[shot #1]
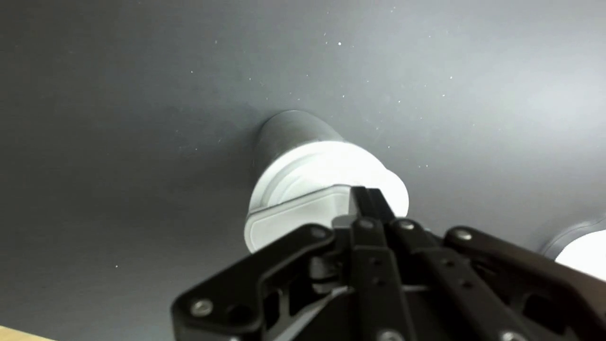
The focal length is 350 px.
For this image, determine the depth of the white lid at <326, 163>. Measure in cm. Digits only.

18.6

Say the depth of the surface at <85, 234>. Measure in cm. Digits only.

42.3

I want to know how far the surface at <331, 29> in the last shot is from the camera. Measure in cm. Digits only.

39.5

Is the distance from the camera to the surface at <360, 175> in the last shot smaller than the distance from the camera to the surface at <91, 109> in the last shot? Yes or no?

Yes

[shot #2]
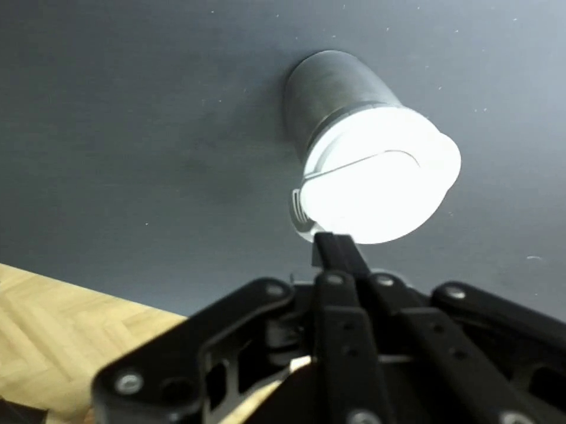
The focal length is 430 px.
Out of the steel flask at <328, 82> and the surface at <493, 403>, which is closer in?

surface at <493, 403>

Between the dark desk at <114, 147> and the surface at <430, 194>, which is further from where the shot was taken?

dark desk at <114, 147>

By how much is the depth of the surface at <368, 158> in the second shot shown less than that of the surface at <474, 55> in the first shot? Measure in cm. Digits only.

17.1

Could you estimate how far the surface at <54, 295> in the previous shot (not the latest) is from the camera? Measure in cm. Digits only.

43.9

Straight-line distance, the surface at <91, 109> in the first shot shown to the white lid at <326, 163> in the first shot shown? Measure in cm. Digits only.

32.9

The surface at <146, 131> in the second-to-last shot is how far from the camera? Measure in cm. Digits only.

40.1

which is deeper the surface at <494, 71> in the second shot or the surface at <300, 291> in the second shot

surface at <494, 71> in the second shot

